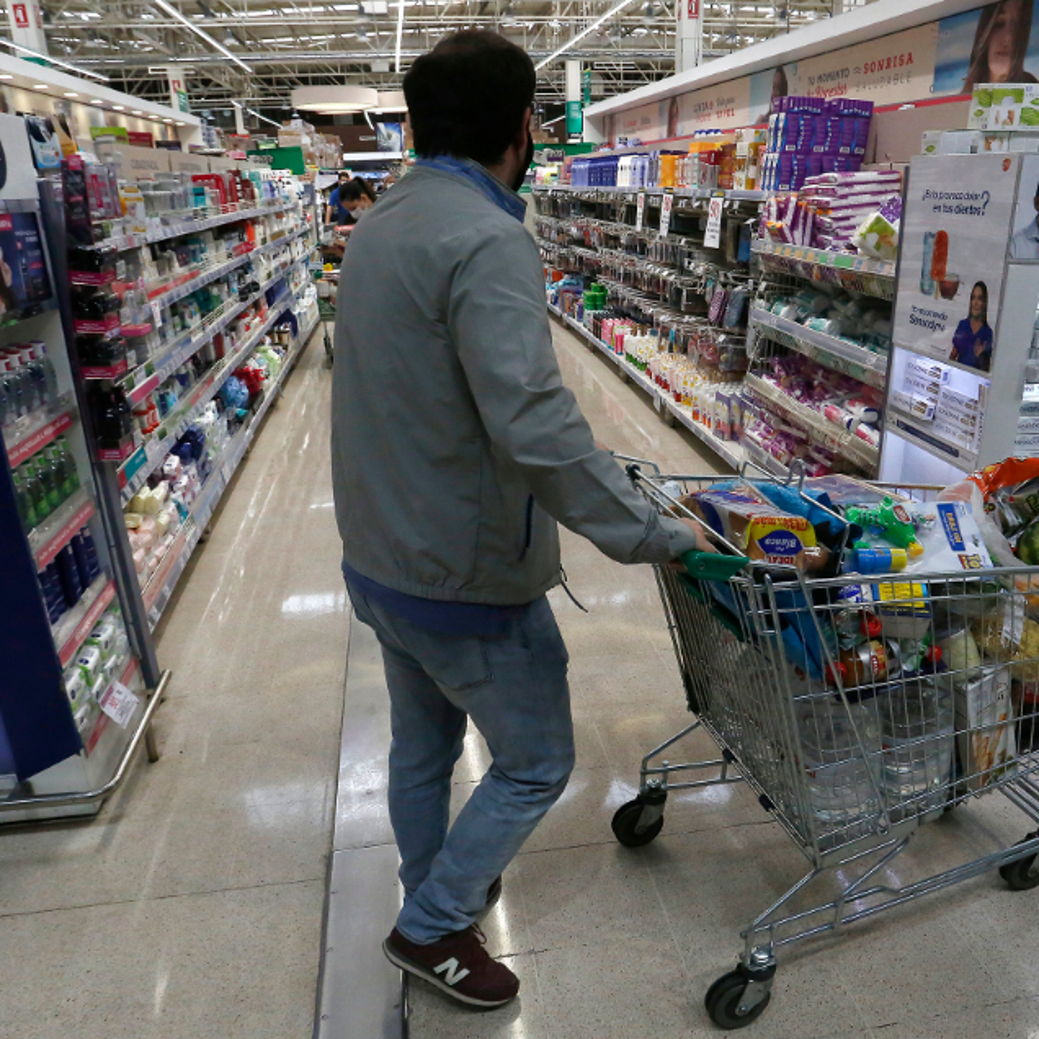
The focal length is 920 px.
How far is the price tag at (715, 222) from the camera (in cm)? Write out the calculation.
Endpoints: (716, 197), (710, 248)
Actual size ≈ 30.8 cm
Apparent size = √((716 - 710)² + (248 - 197)²) = 51 px
Depth = focal length × actual size / apparent size = 920 × 30.8 / 51 = 555.6 cm
